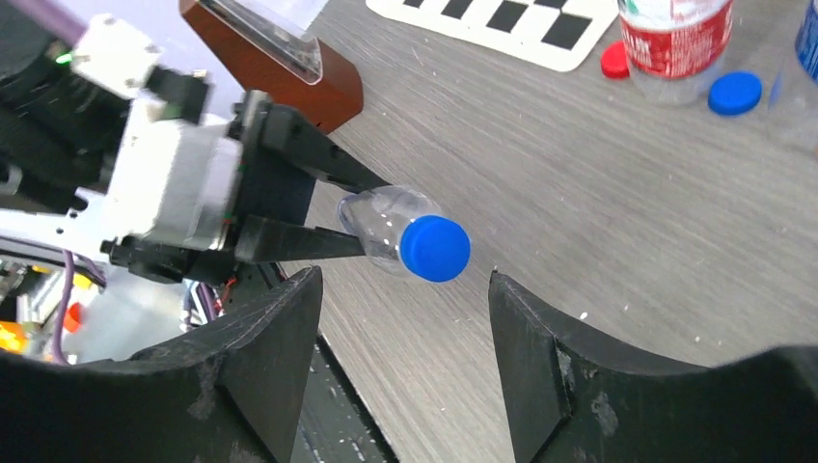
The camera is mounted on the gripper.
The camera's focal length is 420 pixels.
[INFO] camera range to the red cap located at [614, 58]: 34.3 cm.
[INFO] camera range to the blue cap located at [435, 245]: 18.8 cm.
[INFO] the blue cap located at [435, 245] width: 3.2 cm.
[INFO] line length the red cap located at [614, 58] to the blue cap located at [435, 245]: 26.8 cm.
